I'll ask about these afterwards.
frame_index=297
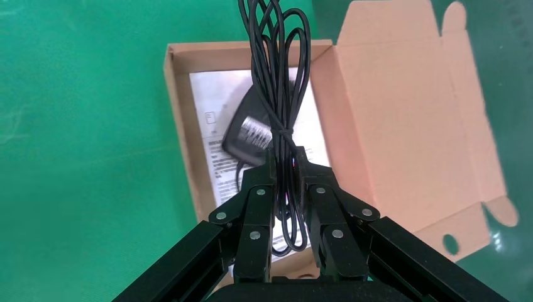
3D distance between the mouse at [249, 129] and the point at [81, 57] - 16.1 cm
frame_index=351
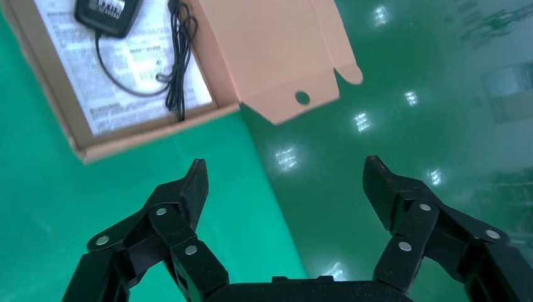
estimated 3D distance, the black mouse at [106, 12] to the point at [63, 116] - 12.5 cm
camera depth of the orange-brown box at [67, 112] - 28.1 cm
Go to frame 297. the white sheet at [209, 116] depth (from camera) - 27.2 cm
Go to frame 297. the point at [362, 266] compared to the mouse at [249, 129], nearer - the point at [362, 266]
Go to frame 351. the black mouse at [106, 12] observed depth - 30.3 cm
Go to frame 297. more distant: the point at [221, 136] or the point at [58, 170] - the point at [221, 136]
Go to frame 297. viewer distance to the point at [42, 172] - 21.6 cm
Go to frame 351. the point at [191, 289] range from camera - 7.7 cm
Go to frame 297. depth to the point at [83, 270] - 21.8 cm
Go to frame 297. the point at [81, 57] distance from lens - 23.7 cm
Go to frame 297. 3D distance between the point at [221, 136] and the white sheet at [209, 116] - 2.2 cm
